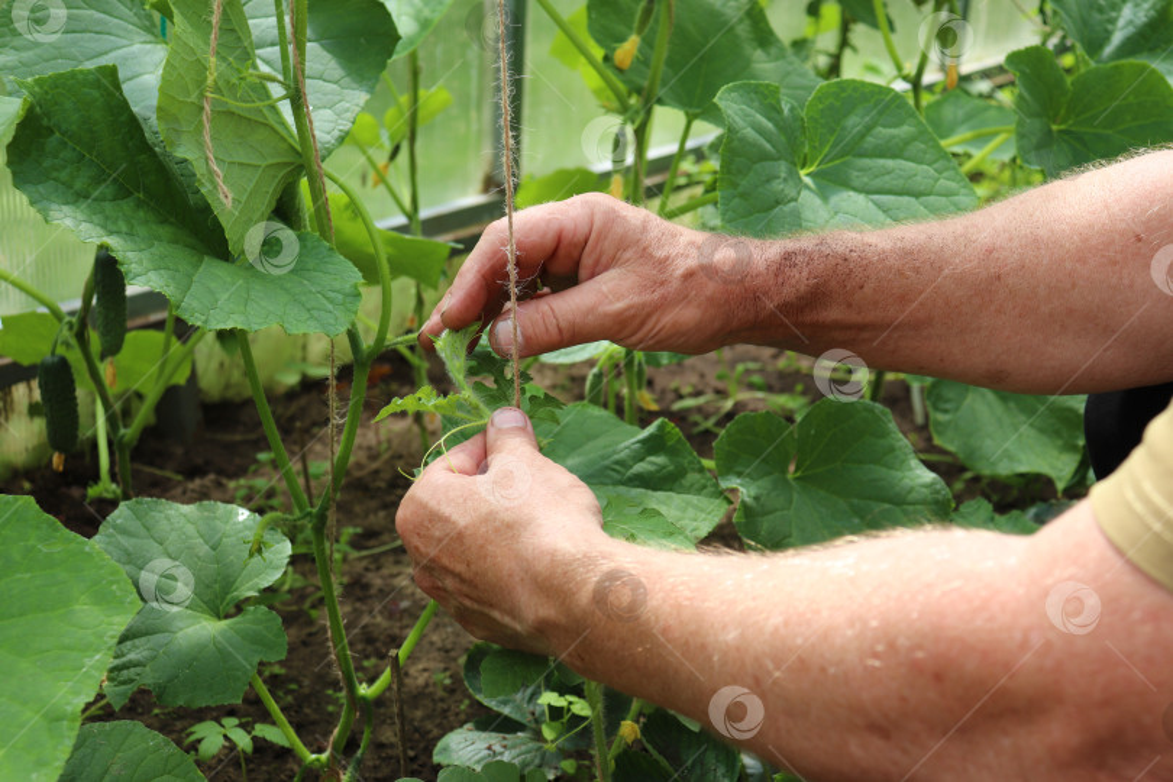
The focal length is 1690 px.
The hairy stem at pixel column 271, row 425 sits 36.8 in from the camera.
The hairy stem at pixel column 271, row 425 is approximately 0.3 in in width.
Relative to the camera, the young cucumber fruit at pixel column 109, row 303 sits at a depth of 38.7 in.
